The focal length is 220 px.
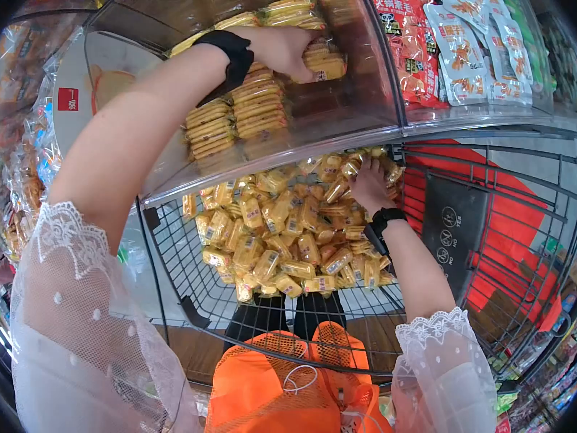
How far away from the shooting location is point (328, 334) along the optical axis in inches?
17.46

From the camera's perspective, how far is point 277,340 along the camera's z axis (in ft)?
1.44

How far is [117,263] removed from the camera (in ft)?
2.44

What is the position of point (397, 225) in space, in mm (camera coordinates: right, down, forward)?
(174, 14, 326)

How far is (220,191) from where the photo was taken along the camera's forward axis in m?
0.48

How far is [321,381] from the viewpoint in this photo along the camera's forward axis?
292mm

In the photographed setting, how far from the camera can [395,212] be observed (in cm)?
33.5

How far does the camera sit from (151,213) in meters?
0.36

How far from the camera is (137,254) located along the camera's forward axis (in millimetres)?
812

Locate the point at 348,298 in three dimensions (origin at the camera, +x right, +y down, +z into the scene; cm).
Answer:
(28.9, 39.4, 99.1)

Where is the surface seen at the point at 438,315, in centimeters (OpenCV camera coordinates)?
(17.2, 11.3, 19.3)

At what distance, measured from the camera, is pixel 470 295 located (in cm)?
29.5
